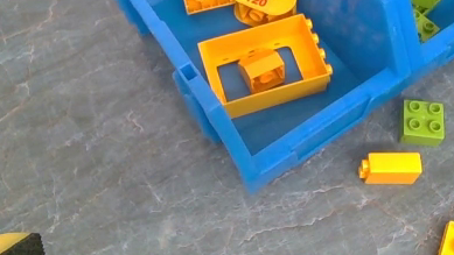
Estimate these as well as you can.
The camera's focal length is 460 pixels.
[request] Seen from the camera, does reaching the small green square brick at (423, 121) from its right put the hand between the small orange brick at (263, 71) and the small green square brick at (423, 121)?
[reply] no
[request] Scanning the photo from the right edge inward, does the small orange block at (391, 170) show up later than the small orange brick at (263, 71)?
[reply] no
